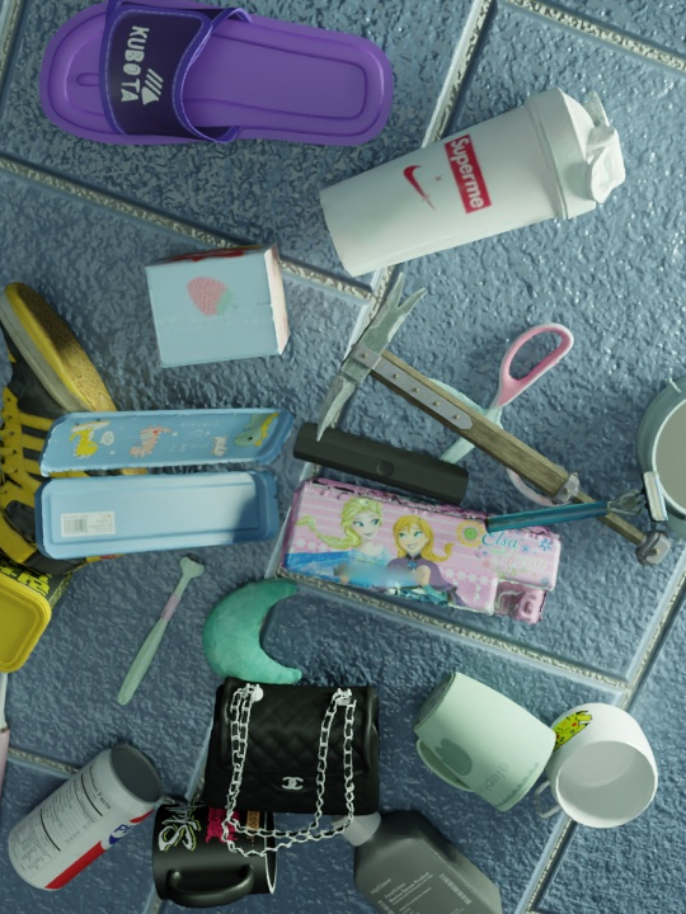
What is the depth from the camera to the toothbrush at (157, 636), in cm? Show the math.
Opposite edges: (195, 558), (125, 705)
Actual size parallel to the image plane ≈ 14.2 cm
Apparent size = √((195 − 125)² + (705 − 558)²) = 163 px
Focal length ≈ 1170 px
Depth = focal length × actual size / apparent size = 1170 × 14.2 / 163 = 101.9 cm
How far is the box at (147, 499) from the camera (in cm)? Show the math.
Opposite edges: (35, 494), (278, 491)
Actual size parallel to the image plane ≈ 18.9 cm
Apparent size = √((278 − 35)² + (494 − 491)²) = 243 px
Depth = focal length × actual size / apparent size = 1170 × 18.9 / 243 = 91.0 cm
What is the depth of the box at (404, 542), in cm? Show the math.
Opposite edges: (287, 521), (556, 581)
Actual size parallel to the image plane ≈ 22.9 cm
Apparent size = √((556 − 287)² + (581 − 521)²) = 276 px
Depth = focal length × actual size / apparent size = 1170 × 22.9 / 276 = 97.1 cm
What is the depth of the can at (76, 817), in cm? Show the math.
Opposite edges: (18, 874), (151, 761)
Actual size parallel to the image plane ≈ 15.5 cm
Apparent size = √((151 − 18)² + (874 − 761)²) = 175 px
Depth = focal length × actual size / apparent size = 1170 × 15.5 / 175 = 103.6 cm
